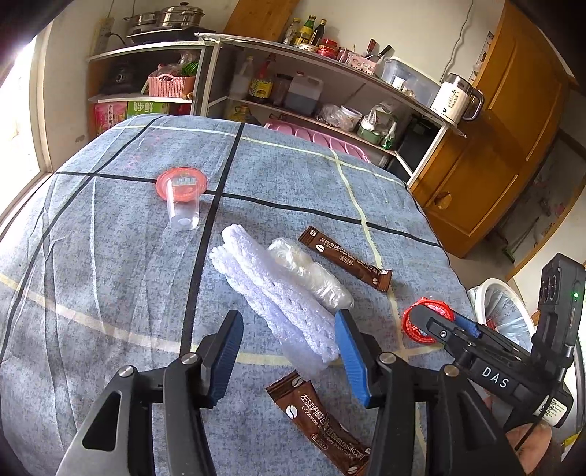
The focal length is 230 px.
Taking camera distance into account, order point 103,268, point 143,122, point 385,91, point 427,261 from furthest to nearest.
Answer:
point 385,91 > point 143,122 > point 427,261 > point 103,268

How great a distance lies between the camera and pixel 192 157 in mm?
246

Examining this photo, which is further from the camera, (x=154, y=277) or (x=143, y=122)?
(x=143, y=122)

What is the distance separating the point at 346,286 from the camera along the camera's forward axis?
0.190m

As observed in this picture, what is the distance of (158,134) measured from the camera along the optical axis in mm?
263

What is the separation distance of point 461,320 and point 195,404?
232 millimetres

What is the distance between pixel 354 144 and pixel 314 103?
1.120ft

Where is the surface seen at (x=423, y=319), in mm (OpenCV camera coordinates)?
(106, 51, 153)

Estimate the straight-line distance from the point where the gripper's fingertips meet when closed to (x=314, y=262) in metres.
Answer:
0.047

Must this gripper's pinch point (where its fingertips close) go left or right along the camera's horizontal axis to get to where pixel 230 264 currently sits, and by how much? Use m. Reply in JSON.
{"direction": "left", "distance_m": 0.039}

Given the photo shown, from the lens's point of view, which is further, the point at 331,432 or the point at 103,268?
the point at 103,268

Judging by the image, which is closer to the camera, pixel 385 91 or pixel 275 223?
pixel 275 223

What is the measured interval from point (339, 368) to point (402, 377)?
3.37 inches

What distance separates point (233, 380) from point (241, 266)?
7.2cm

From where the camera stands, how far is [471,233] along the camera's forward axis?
1.211m

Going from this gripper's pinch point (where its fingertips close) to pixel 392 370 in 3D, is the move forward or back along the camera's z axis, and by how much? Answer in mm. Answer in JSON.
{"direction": "back", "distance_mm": 64}

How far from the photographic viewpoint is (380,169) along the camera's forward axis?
1.318 ft

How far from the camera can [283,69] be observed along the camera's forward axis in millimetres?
868

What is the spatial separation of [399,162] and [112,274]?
52.08 inches

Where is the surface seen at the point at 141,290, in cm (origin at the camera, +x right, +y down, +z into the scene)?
(-10.2, 2.3, 13.0)

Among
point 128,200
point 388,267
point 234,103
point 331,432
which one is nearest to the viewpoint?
point 331,432

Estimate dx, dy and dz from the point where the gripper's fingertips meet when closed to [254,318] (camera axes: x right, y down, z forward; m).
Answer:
(-0.024, 0.007, 0.017)

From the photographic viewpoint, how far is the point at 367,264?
7.86 inches

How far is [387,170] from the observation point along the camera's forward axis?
48.38 inches

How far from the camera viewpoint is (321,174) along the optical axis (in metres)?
0.308

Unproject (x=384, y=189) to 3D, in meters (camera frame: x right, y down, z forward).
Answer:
(0.158, -0.112, 0.344)

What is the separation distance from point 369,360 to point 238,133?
359 mm
